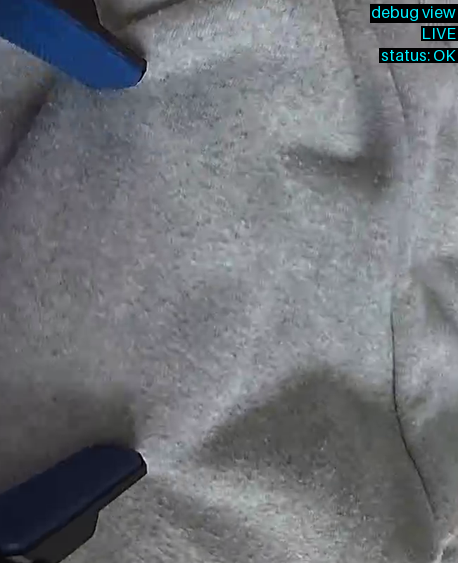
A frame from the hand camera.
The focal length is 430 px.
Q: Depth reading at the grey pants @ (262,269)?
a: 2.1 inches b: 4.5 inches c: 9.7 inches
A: b
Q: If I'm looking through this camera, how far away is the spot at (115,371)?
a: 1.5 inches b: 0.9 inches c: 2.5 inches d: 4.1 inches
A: d
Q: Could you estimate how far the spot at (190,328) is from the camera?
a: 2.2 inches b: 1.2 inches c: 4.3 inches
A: c
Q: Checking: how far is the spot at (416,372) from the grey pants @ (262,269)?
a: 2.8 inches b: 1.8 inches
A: a
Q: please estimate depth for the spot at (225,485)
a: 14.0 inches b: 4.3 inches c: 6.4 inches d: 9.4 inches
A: b
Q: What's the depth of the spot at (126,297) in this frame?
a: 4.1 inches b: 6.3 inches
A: a
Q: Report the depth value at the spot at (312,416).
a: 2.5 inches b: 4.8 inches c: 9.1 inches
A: b
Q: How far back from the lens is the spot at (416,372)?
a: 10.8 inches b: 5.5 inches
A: b
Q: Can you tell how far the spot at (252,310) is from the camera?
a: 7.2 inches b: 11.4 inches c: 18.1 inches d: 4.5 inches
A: d
